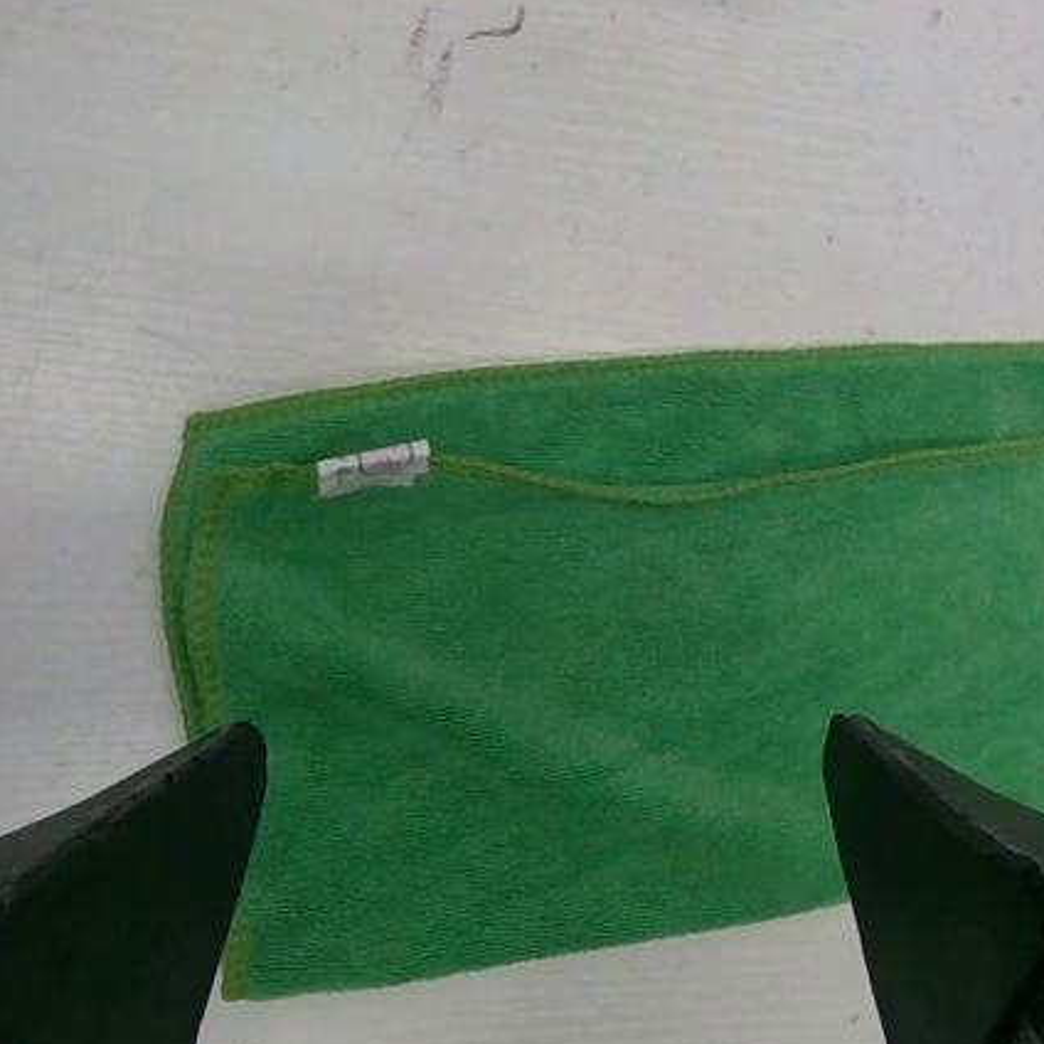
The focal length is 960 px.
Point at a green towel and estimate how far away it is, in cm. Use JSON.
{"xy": [542, 678], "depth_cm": 24.8}
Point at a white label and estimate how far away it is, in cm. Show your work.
Location: (395, 466)
Edge pixels: (319, 482), (430, 460)
Size in pixels = √((430 − 319)² + (482 − 460)²) = 113 px
Actual size ≈ 2.6 cm
Distance from the camera = focal length × actual size ÷ size in pixels = 960 × 2.6 ÷ 113 = 22.1 cm
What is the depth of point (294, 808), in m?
0.231
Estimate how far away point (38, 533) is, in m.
0.212
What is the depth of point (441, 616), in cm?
23.9
